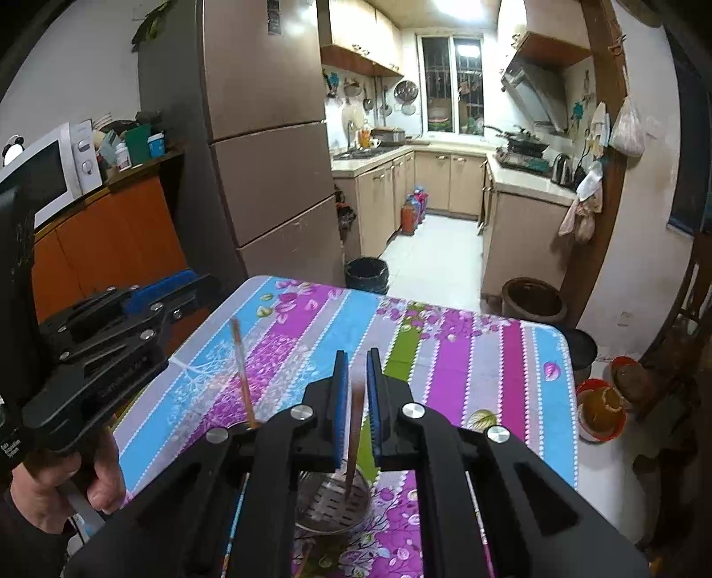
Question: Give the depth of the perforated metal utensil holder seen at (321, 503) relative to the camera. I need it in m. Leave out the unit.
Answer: 0.257

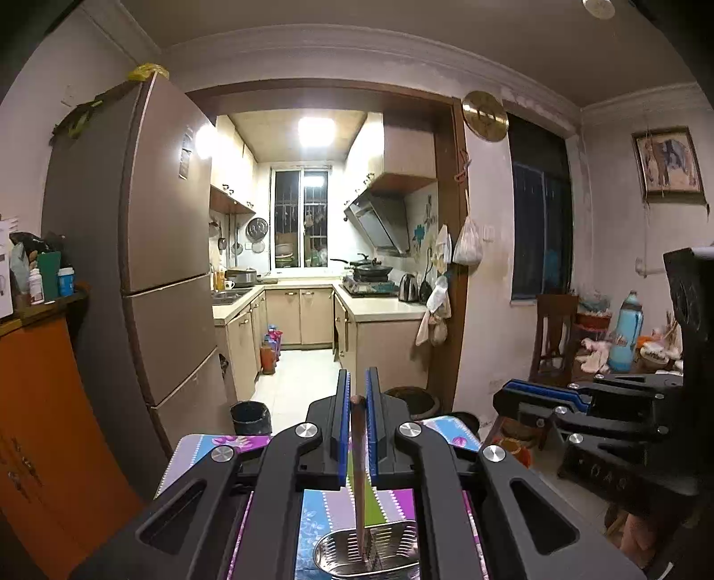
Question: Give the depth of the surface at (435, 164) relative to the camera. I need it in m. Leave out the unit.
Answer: 1.552

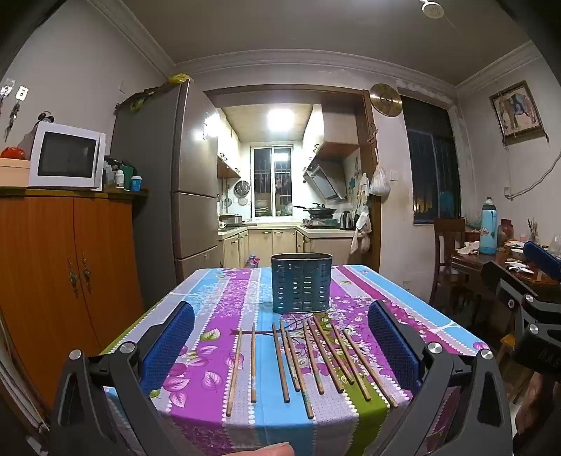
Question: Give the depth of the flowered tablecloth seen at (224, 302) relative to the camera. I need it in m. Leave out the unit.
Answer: 0.586

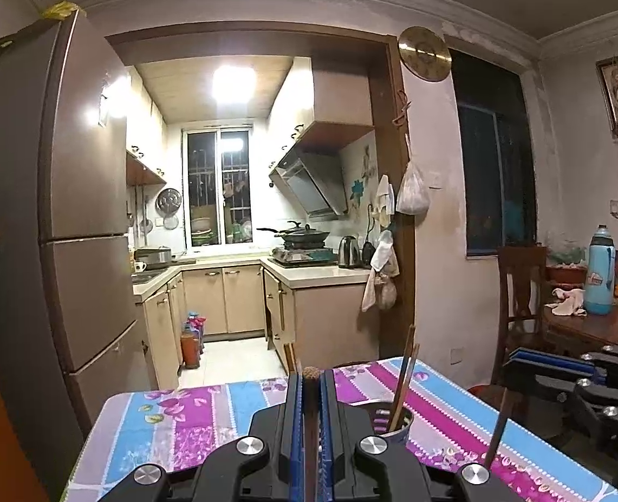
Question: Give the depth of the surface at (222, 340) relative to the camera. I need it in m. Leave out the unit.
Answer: 3.167

